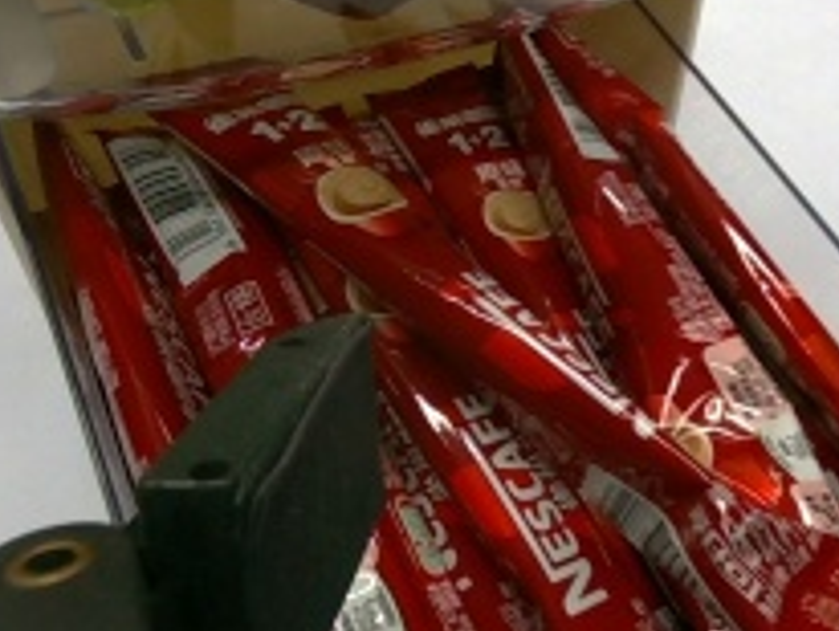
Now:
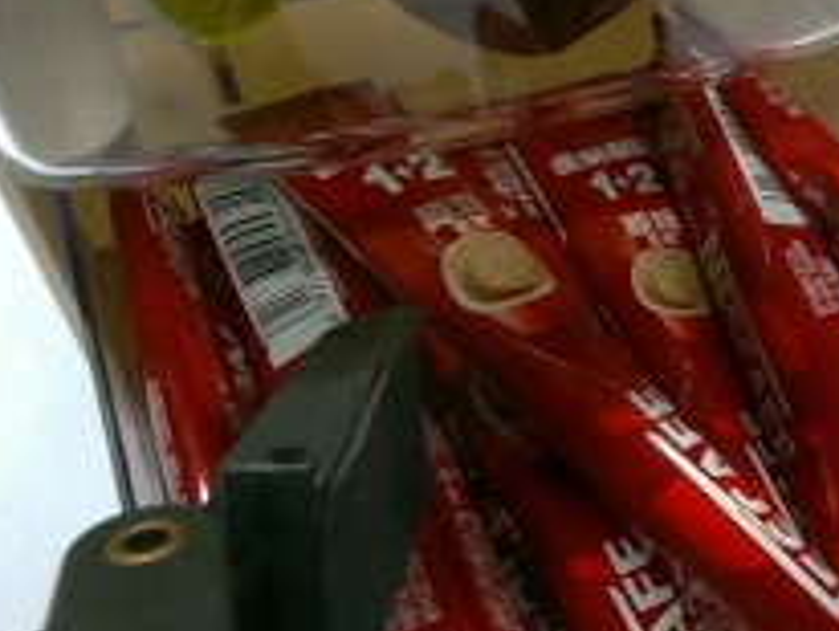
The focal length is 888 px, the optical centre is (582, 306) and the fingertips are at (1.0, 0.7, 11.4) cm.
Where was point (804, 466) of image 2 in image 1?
[620, 341]
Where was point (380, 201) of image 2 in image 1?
[265, 147]
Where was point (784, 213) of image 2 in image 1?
[599, 151]
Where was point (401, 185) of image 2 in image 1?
[282, 135]
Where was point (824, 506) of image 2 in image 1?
[637, 368]
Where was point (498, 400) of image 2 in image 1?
[369, 296]
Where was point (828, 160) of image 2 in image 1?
[638, 111]
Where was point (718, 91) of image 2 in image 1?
[535, 42]
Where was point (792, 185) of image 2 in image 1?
[608, 130]
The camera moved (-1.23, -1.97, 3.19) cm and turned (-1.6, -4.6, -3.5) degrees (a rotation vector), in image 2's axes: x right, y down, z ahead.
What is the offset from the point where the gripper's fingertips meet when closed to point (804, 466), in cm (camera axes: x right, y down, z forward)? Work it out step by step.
In image 1: (620, 341)
Lens distortion: small
Corrected for the turn = (620, 341) rotated by (1.6, 4.6, 3.5) degrees = (690, 321)
Shift in y = 321 − 466 = -145 px
Pixels from centre = 321 − 306 = 15 px
Depth = (focal length × move down − pixels from centre × move ahead) ÷ shift = (888 × (-1.97) − 15 × 3.19) ÷ (-145) = (-1749.36 − 47.85) ÷ (-145) = -1797.21 ÷ (-145) = 12.4 cm
Right of the camera = (x − centre x) × depth ÷ focal length = (804 − 582) × 12.4 ÷ 888 = 3.1 cm
Down from the camera = (y − centre y) × depth ÷ focal length = (466 − 306) × 12.4 ÷ 888 = 2.2 cm
From the fingertips = (right, down, depth) − fingertips = (3.1, 2.2, 12.4) − (1.0, 0.7, 11.4) = (2.1, 1.5, 1.0) cm
Would closing now pinch that exact spot? maybe
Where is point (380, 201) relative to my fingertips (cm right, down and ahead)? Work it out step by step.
In image 1: (265, 147)
Lens distortion: small
Corrected for the turn = (265, 147) rotated by (1.6, 4.6, 3.5) degrees = (352, 109)
Shift in y = 109 − 201 = -92 px
Pixels from centre = 109 − 306 = -197 px
Depth = (focal length × move down − pixels from centre × move ahead) ÷ shift = (888 × (-1.97) − (-197) × 3.19) ÷ (-92) = (-1749.36 − (-628.43)) ÷ (-92) = -1120.93 ÷ (-92) = 12.2 cm
Right of the camera = (x − centre x) × depth ÷ focal length = (380 − 582) × 12.2 ÷ 888 = -2.8 cm
Down from the camera = (y − centre y) × depth ÷ focal length = (201 − 306) × 12.2 ÷ 888 = -1.4 cm
From the fingertips = (right, down, depth) − fingertips = (-2.8, -1.4, 12.2) − (1.0, 0.7, 11.4) = (-3.8, -2.1, 0.8) cm
Would closing now pinch that exact spot? no
